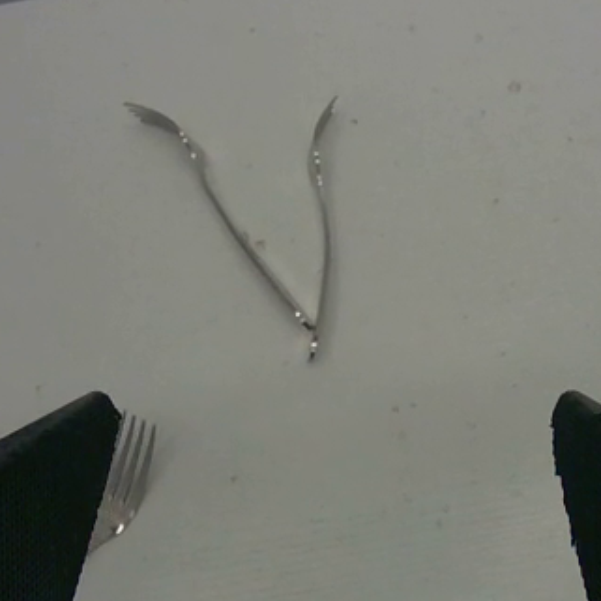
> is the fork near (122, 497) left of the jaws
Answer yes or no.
Yes.
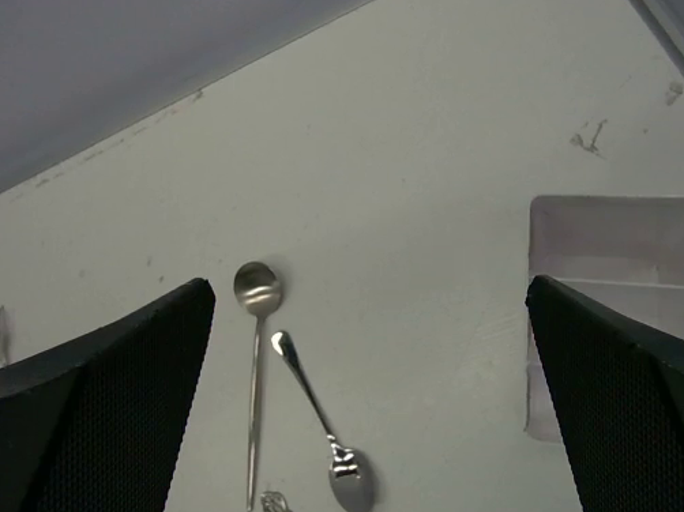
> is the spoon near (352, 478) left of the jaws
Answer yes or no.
Yes.
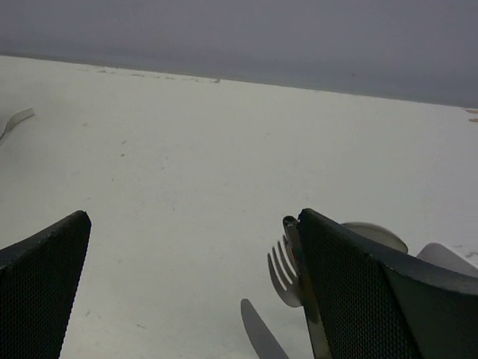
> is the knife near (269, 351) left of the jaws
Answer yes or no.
No.
